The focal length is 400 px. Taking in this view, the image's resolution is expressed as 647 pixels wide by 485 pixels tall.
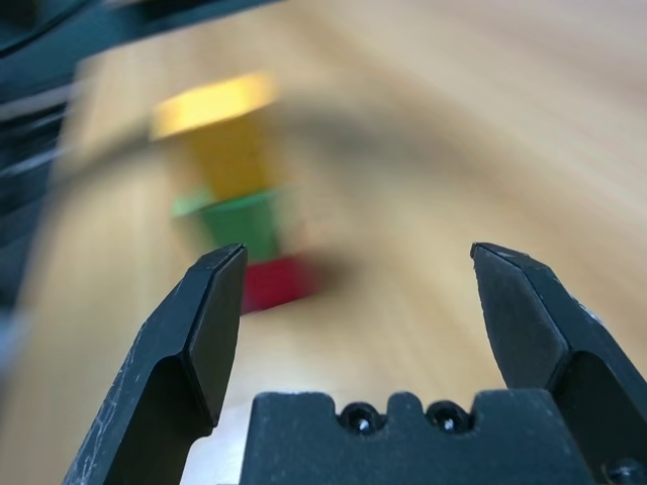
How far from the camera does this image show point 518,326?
0.094 meters

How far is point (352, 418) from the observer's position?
0.206 feet

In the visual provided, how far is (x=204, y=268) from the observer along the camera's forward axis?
10.2 cm

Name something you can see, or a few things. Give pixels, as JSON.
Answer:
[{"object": "yellow block", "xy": [217, 125]}]

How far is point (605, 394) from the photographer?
0.233 ft

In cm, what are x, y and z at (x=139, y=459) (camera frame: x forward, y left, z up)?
(6.9, 3.1, -3.8)

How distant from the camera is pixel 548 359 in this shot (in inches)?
3.14

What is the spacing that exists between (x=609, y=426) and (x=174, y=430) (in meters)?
0.082

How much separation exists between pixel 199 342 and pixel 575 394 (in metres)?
0.076

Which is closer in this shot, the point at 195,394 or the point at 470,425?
the point at 470,425

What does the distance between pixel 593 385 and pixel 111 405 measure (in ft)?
0.290

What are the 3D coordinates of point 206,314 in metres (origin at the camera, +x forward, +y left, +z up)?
(0.089, 0.025, -0.016)

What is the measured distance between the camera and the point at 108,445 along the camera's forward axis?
6.4 cm

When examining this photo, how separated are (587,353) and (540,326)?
1.1cm

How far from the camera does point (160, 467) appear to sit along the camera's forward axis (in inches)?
3.00

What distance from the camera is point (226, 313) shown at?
0.104m

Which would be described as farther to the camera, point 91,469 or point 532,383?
point 532,383
